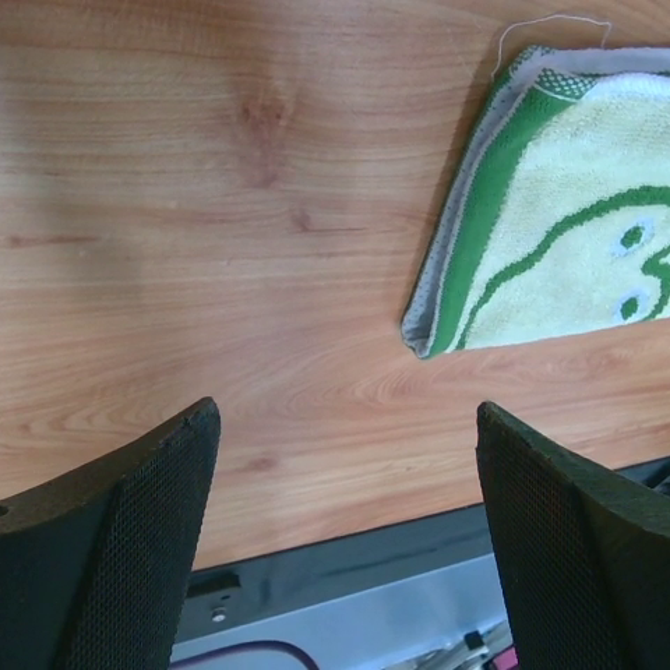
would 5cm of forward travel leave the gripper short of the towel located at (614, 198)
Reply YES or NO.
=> YES
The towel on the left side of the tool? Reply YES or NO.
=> NO
